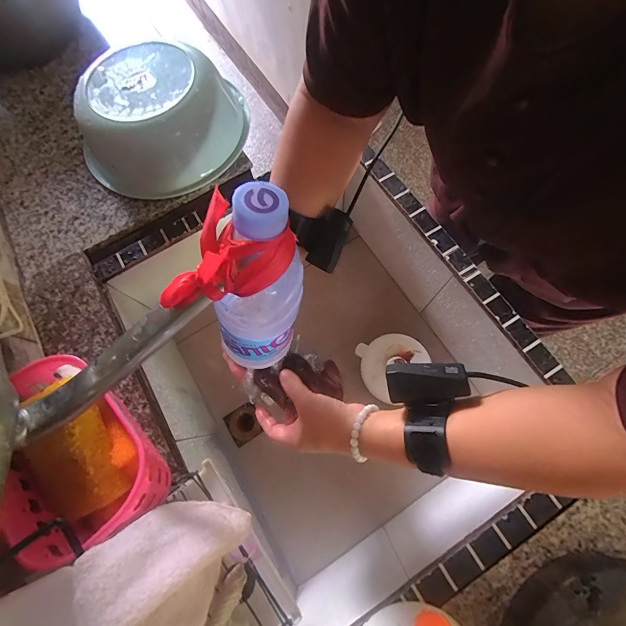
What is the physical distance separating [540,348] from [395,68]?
407 mm

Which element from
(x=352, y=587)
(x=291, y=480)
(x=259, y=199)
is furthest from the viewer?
(x=291, y=480)

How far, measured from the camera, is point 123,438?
0.324 m

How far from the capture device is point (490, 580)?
0.385 m

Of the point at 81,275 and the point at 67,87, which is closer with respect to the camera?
the point at 81,275

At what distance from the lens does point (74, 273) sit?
51.8cm

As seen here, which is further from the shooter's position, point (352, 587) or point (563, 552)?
point (352, 587)

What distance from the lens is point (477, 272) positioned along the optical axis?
19.65 inches

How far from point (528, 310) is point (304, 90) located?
1.737 feet

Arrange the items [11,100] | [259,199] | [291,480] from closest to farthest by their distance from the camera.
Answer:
[259,199] < [291,480] < [11,100]

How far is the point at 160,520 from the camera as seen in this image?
0.703 ft

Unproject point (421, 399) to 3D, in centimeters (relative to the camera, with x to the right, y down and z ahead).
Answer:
(9.8, 7.8, 29.7)

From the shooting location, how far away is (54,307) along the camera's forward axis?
1.645ft

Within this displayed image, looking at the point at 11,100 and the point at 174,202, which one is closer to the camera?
the point at 174,202

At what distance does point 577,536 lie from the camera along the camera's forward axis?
0.393m

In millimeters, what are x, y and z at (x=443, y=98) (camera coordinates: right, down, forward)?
(108, -177, 269)

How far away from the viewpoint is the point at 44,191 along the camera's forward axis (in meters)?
0.591

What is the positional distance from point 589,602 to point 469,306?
36.1 cm

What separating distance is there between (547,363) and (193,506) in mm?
473

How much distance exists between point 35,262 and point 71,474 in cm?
40.7

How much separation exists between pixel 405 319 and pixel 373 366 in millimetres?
134

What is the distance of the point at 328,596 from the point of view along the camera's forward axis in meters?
0.479

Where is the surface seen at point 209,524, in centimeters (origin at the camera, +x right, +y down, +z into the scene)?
(-7.3, 15.0, 23.1)
